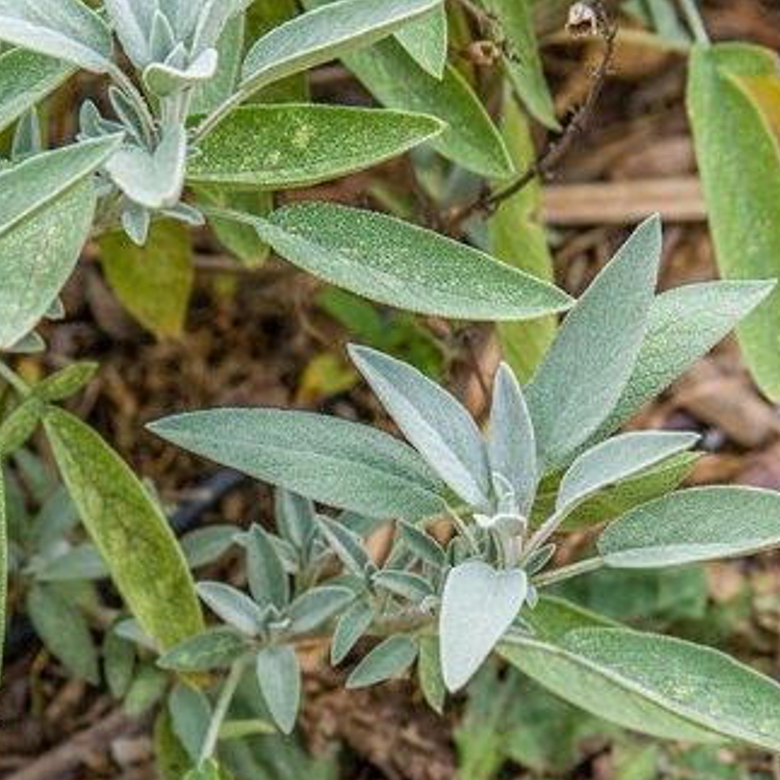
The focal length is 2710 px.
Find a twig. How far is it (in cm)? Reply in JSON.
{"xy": [578, 119], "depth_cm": 48.2}
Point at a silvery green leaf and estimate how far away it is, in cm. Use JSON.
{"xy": [689, 694], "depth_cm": 42.1}
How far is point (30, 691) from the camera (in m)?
0.601
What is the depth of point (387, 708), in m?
0.579
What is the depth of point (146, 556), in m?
0.493
